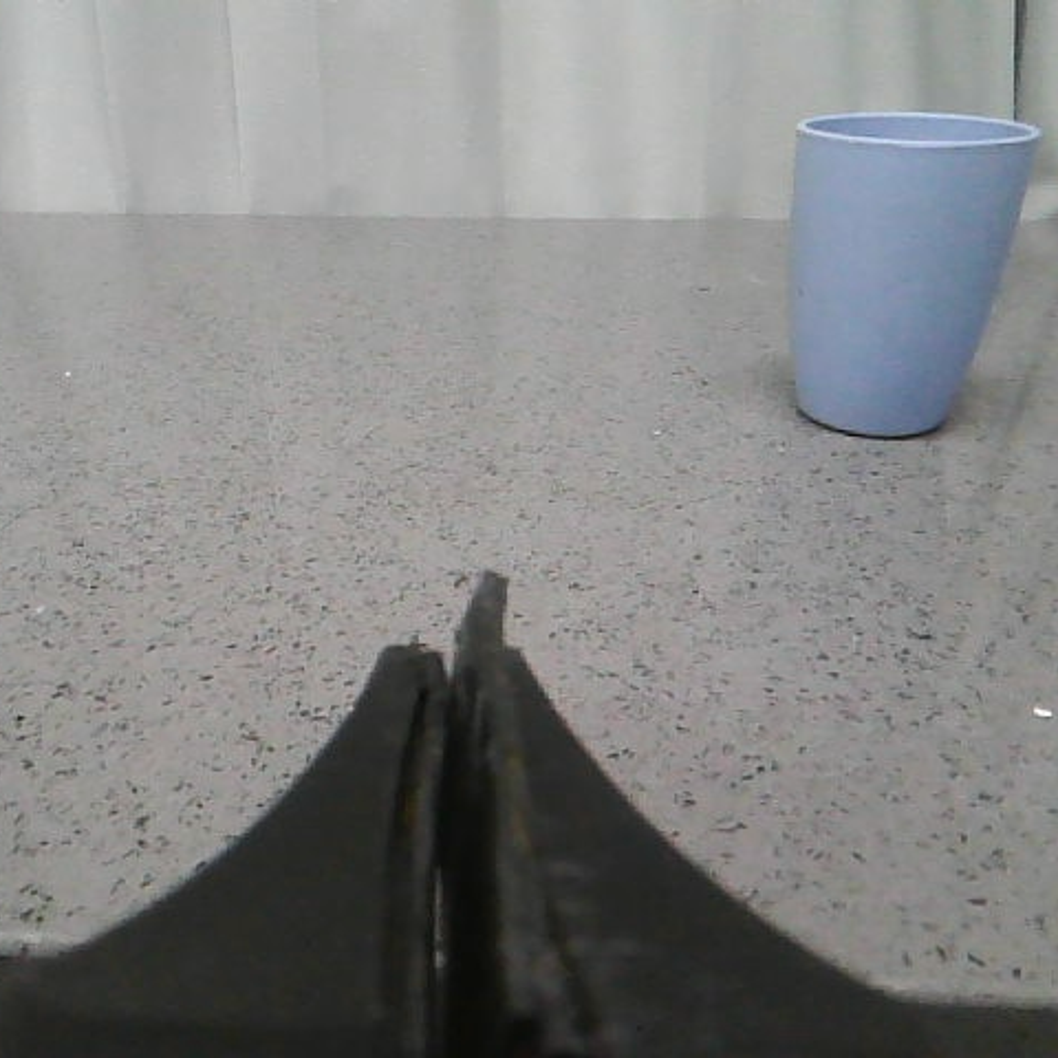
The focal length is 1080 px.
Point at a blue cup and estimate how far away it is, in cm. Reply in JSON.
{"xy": [909, 199], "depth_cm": 35.1}
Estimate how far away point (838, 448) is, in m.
0.39
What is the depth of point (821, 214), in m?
0.37
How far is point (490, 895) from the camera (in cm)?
8.0
